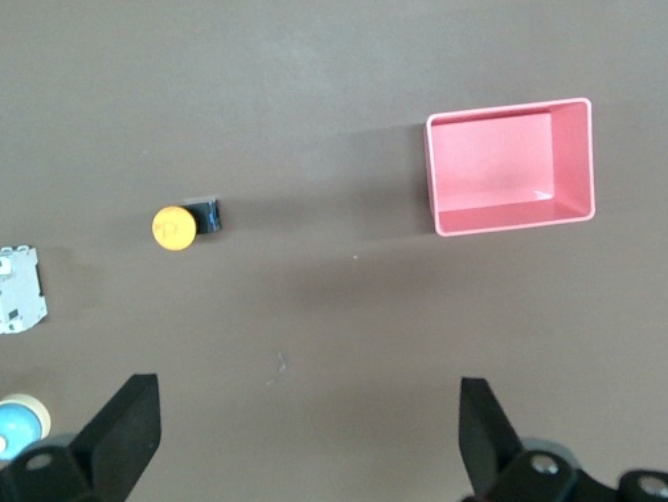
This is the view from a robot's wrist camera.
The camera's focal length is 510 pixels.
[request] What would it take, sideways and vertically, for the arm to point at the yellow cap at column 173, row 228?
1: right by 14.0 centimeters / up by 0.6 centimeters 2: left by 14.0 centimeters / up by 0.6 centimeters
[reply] 2: left by 14.0 centimeters / up by 0.6 centimeters
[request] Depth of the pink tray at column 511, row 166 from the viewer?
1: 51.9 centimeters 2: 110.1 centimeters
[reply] 1: 51.9 centimeters
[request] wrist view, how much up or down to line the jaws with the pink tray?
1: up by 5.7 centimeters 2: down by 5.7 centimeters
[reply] 1: up by 5.7 centimeters
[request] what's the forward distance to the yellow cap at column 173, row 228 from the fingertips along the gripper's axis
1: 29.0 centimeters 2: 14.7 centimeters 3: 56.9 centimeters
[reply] 1: 29.0 centimeters
